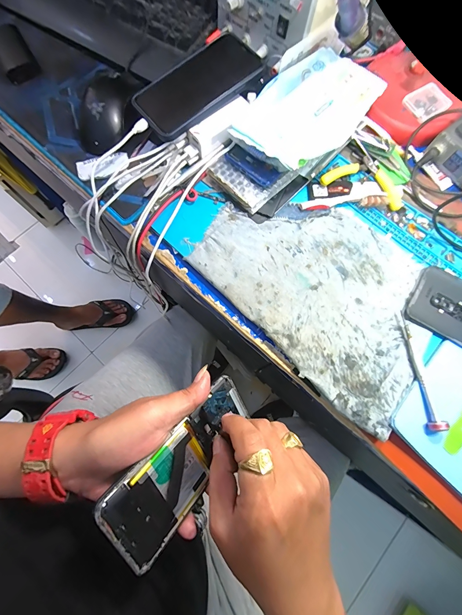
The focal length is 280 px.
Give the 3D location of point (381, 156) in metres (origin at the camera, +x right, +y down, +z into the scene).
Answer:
(0.198, -0.199, 0.375)

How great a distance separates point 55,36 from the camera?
43.4cm

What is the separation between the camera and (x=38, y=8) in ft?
1.489

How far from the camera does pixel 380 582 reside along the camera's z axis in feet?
3.020

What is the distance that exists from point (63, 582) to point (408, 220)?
0.504 metres

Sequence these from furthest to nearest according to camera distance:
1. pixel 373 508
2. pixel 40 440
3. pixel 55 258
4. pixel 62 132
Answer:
1. pixel 55 258
2. pixel 373 508
3. pixel 62 132
4. pixel 40 440

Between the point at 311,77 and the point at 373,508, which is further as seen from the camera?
the point at 373,508

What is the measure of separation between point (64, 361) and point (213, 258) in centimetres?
97.7

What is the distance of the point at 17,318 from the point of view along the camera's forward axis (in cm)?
87.8

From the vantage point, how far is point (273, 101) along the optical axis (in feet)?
1.117

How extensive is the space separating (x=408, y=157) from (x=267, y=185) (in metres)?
0.209

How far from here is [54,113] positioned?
0.402 m

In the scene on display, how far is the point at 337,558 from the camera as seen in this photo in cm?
99.6

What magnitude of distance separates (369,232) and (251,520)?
0.328 m

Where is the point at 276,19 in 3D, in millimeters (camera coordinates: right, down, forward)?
(57, -356, 352)

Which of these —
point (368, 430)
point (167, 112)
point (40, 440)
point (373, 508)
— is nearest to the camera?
point (40, 440)

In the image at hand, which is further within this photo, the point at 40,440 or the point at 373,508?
the point at 373,508

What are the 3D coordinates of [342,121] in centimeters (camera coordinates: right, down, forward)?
(13.0, -21.7, 33.2)

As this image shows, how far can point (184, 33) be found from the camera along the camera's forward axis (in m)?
0.400

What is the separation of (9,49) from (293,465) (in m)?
0.662

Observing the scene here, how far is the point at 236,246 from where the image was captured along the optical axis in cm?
34.5

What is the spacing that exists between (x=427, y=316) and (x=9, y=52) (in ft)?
2.225

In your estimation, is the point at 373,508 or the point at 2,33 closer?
the point at 2,33
